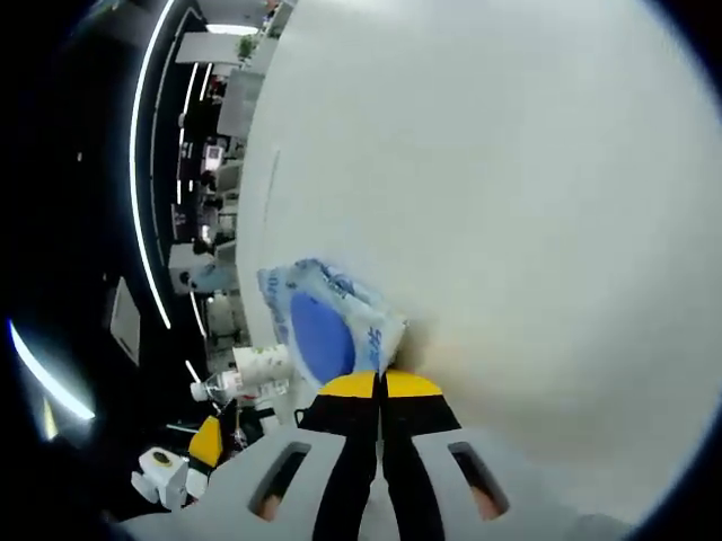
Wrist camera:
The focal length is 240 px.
Q1. How do point (221, 182) and point (210, 369) compare, which is closer to the camera?
A1. point (221, 182)

Q2. What's the range from the camera to point (271, 347)? (in centimetres)
A2. ~32.0 cm

Q3. Distance of point (292, 153) from the lens? (in centimetres)
A3. ~25.7 cm

Q4. Point (402, 209) — depth? (in centimetres)
A4. ~11.9 cm

Q5. Let me know the depth of point (210, 354). (in centimetres)
A5. ~420.4 cm

Q6. Where along the depth axis is point (484, 157), counting from the camera? (in centimetres)
A6. ~7.9 cm

